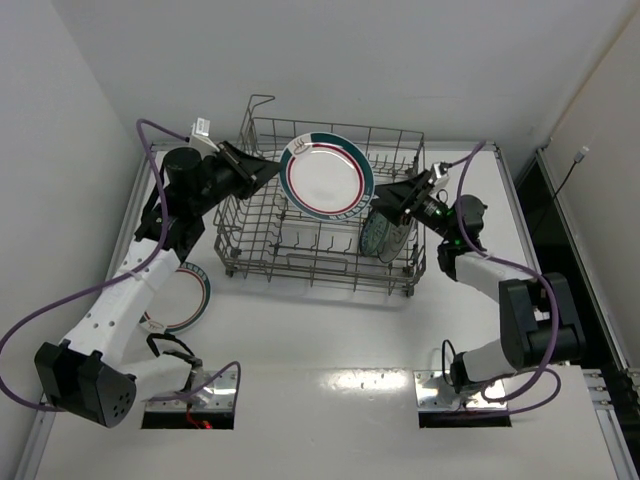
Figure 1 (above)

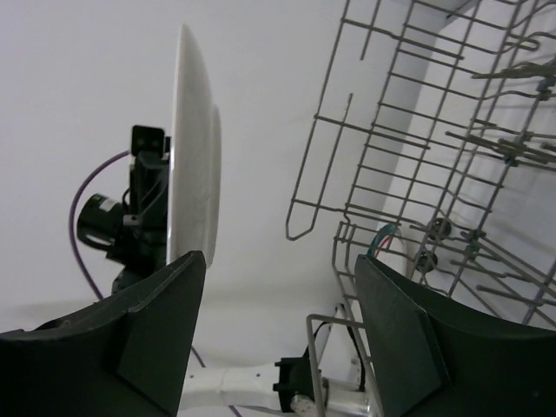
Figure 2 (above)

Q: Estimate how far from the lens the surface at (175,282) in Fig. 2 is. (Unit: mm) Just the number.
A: 111
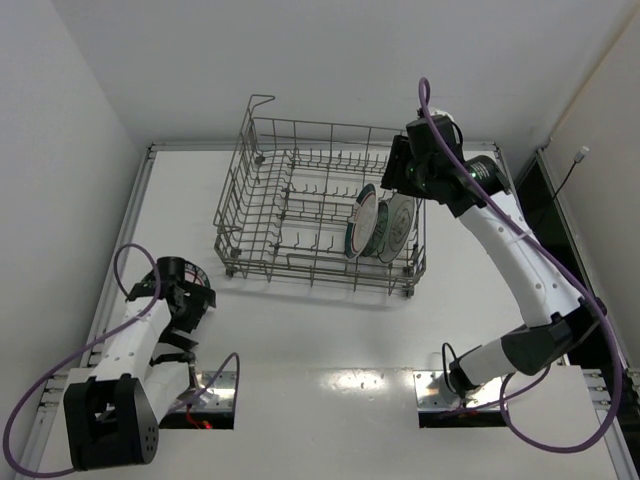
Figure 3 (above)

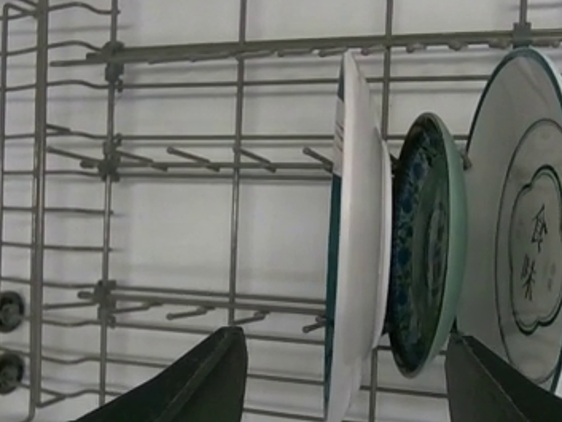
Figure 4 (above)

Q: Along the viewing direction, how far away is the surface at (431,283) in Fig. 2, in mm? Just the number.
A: 508
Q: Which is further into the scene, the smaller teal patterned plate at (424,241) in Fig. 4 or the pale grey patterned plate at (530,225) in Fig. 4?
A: smaller teal patterned plate
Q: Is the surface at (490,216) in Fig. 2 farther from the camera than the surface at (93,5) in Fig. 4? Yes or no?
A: no
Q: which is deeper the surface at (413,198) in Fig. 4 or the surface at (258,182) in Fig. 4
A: surface at (258,182) in Fig. 4
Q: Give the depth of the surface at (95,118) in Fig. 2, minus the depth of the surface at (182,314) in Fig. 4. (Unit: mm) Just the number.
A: 331
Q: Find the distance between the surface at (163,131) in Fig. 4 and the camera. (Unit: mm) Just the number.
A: 525
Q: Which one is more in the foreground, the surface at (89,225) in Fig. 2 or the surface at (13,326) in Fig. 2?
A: surface at (89,225) in Fig. 2
